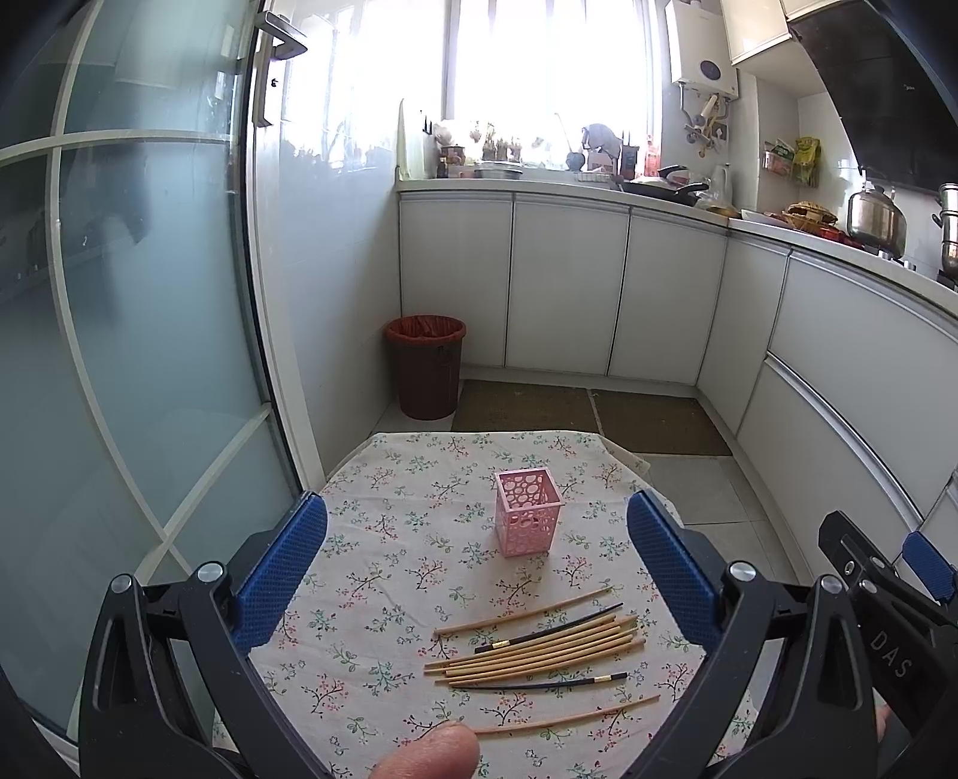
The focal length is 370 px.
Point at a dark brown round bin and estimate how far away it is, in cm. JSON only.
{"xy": [424, 344], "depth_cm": 109.2}
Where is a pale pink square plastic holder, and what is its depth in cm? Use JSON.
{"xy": [527, 496], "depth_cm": 50.8}
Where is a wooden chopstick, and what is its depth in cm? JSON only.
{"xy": [494, 620], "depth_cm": 38.8}
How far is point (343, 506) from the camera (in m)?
0.551
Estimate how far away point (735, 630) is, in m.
0.046
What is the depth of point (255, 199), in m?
0.349
